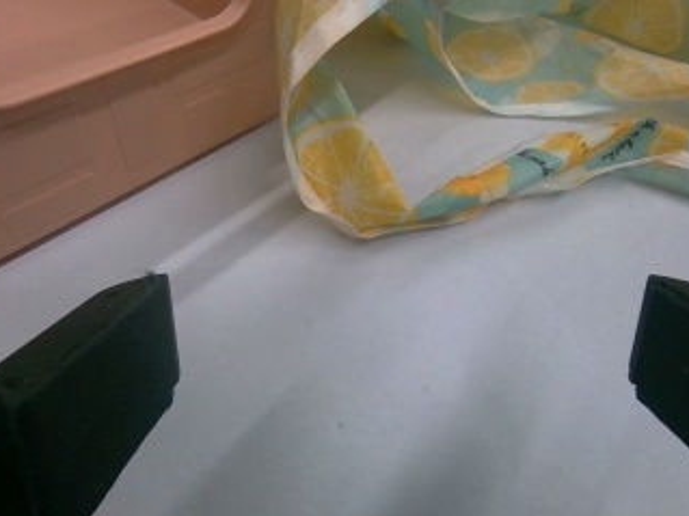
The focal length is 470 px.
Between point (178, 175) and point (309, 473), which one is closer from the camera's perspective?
point (309, 473)

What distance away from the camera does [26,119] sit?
119 mm

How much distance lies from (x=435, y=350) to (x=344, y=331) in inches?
1.12

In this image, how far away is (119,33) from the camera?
228mm

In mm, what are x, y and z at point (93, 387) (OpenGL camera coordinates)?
(-34, -18, -64)

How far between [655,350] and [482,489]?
6.2 centimetres

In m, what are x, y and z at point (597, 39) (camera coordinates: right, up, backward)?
(0.138, 0.119, -0.250)

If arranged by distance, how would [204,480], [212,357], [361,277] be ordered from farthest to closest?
[361,277] > [212,357] > [204,480]

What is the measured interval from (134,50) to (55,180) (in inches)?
1.72

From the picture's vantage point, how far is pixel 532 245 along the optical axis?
0.175 m

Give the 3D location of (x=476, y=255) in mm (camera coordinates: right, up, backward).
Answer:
(48, 1, -169)

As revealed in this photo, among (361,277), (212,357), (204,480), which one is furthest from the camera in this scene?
(361,277)

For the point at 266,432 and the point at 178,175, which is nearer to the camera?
the point at 266,432

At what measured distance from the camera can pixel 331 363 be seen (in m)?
0.137

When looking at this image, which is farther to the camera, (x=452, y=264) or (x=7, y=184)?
(x=452, y=264)

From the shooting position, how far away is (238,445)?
120 mm

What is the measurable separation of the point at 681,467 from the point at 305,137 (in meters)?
0.146

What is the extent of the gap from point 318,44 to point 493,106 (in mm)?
129

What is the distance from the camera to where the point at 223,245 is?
0.159m

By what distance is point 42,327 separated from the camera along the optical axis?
0.440 feet

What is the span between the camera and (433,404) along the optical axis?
0.433 feet

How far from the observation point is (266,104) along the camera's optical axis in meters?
0.190

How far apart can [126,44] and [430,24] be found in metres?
0.142
